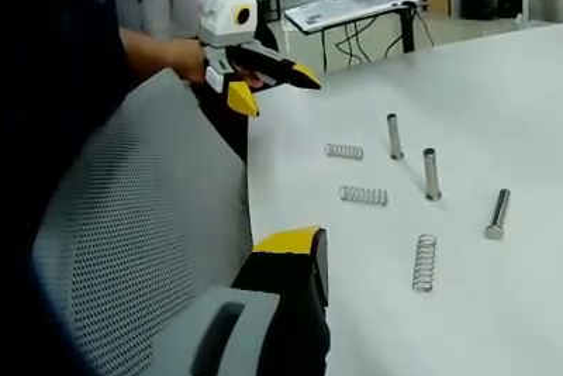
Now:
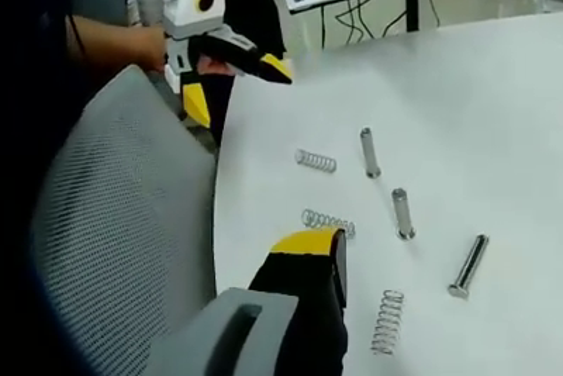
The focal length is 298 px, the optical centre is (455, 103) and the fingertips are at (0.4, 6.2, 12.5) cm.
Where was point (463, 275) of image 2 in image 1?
[489, 219]
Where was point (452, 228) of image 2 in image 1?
[476, 188]
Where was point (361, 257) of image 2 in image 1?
[393, 216]
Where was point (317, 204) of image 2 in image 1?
[351, 182]
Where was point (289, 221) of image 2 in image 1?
[326, 198]
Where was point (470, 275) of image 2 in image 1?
[499, 220]
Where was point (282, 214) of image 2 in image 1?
[318, 193]
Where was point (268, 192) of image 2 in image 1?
[302, 179]
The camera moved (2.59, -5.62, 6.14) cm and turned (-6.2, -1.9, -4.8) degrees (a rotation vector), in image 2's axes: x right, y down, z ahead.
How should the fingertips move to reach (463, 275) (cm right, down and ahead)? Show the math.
In image 1: (489, 219)
Lens distortion: too large to triangulate
Depth by eye ≈ 21.1 cm
Right of the camera ≈ 0.6 cm
Down from the camera ≈ 13.8 cm
From the fingertips = (right, down, depth) - fingertips = (0.6, 13.8, 21.1) - (0.4, 6.2, 12.5) = (0.2, 7.6, 8.6) cm
Between the fingers? no
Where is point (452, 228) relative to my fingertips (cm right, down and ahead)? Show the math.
In image 1: (476, 188)
Lens distortion: too large to triangulate
Depth by eye ≈ 25.7 cm
Right of the camera ≈ -0.3 cm
Down from the camera ≈ 11.5 cm
From the fingertips = (right, down, depth) - fingertips = (-0.3, 11.5, 25.7) - (0.4, 6.2, 12.5) = (-0.7, 5.3, 13.2) cm
Between the fingers? no
